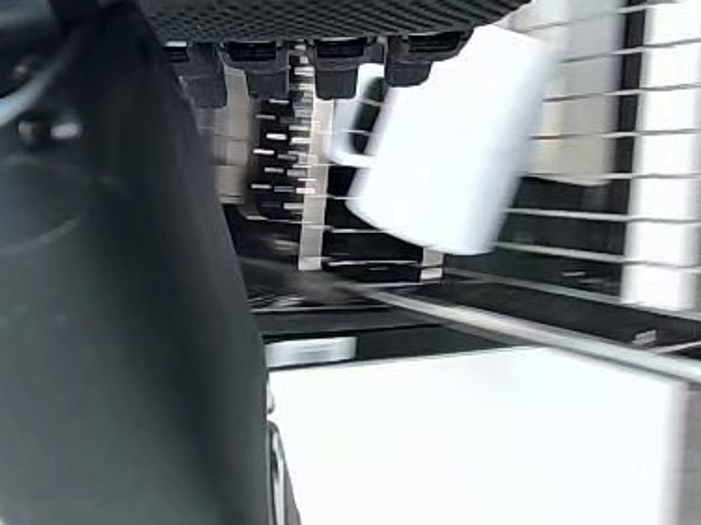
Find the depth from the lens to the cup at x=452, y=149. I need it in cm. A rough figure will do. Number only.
29
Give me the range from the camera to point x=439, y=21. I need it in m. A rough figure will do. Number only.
0.08
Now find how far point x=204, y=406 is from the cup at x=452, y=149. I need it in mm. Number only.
252
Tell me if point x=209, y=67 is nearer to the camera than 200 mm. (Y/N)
Y
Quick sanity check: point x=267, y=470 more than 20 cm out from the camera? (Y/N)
N
